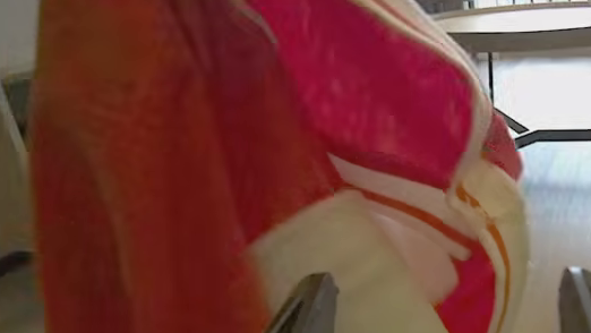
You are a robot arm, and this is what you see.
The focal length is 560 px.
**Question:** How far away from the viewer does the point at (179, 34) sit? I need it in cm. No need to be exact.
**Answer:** 17 centimetres

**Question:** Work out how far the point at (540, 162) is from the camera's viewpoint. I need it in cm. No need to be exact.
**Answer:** 158 centimetres

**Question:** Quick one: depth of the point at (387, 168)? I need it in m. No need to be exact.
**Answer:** 0.16 metres

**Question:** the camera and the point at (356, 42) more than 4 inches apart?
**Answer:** yes

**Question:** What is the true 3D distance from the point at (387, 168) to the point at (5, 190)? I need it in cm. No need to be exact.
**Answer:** 133 centimetres

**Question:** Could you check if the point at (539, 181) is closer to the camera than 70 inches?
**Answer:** yes

